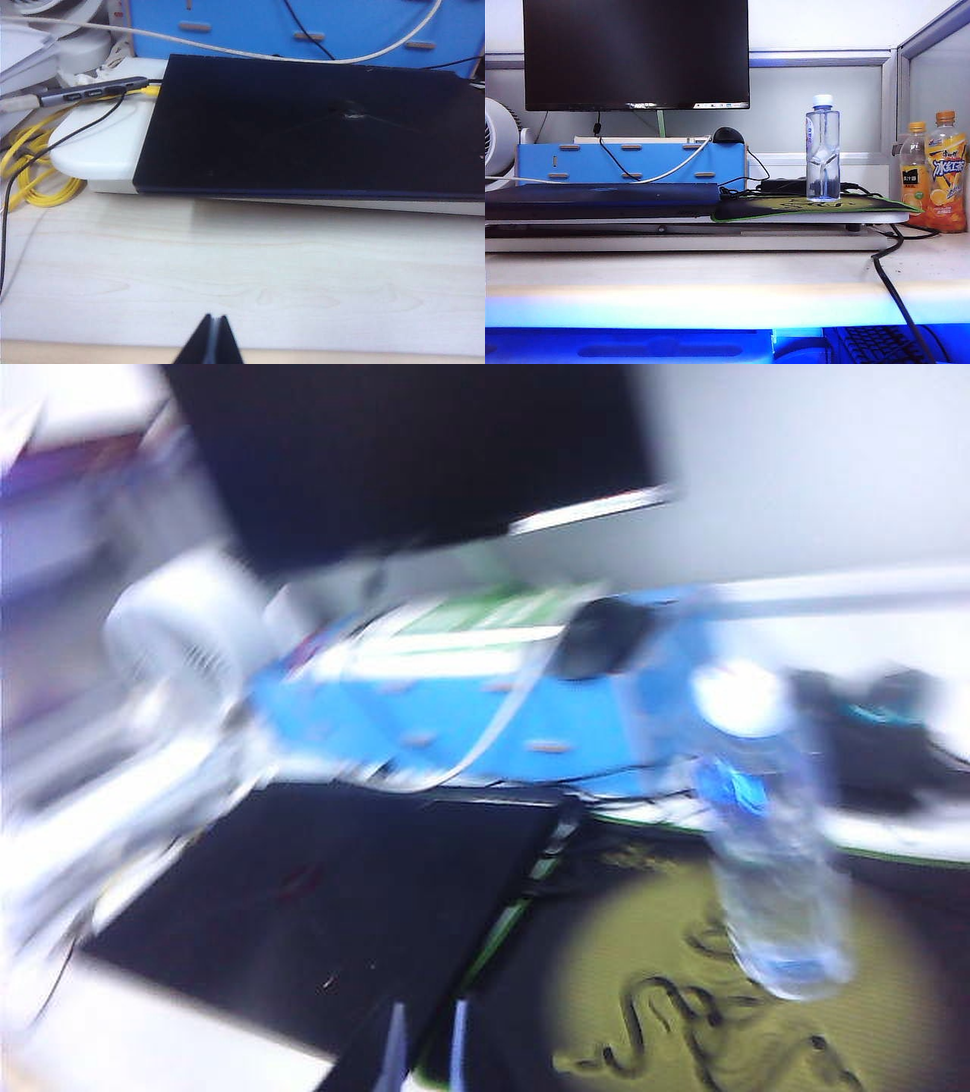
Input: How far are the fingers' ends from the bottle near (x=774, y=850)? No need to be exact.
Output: The gap is 277 millimeters.
